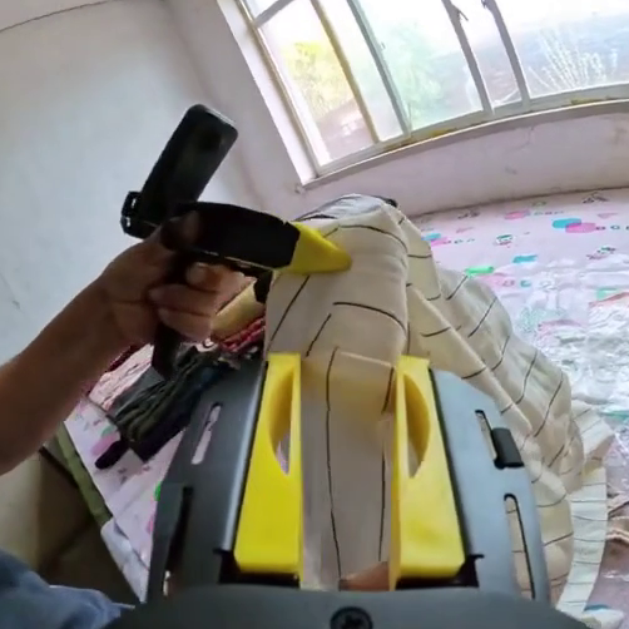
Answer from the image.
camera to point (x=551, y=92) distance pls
156 cm
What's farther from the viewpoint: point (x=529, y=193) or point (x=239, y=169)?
point (x=239, y=169)
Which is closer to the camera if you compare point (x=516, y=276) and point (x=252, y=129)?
point (x=516, y=276)
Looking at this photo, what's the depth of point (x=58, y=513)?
185 cm
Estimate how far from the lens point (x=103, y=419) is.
153 cm
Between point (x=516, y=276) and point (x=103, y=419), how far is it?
193 cm
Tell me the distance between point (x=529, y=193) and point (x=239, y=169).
239 cm
